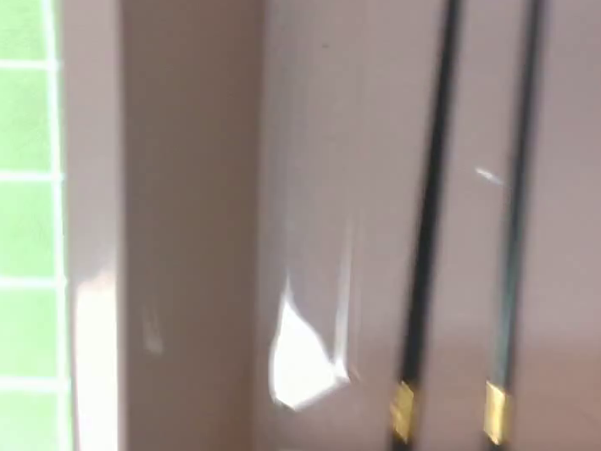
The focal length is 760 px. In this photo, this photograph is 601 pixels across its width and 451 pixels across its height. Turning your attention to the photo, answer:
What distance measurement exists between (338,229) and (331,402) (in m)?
0.068

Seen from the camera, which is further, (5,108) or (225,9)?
(5,108)

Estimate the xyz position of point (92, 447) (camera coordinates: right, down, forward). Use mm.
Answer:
(-56, 60, 216)

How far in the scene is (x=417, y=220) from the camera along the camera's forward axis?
11.12 inches

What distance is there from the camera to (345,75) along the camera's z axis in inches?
10.84

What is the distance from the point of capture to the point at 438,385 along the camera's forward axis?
29.1 cm

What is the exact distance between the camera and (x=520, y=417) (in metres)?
0.289

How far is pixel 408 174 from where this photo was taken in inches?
11.01

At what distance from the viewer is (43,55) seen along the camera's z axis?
0.288 metres

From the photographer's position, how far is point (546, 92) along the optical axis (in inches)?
10.59

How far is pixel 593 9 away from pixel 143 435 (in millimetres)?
204

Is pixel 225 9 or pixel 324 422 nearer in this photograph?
pixel 225 9

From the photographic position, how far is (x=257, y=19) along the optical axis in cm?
27.0

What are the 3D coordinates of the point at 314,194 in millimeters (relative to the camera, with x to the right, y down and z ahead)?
(5, -12, 285)

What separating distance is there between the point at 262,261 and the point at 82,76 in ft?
0.379

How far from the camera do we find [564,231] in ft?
0.909

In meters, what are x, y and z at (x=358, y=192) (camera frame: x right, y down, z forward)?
(0.021, -0.012, 0.283)

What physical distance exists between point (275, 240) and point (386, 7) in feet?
0.309

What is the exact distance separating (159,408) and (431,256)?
0.366 ft

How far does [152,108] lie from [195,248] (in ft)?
0.168

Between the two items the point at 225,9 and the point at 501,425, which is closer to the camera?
the point at 225,9
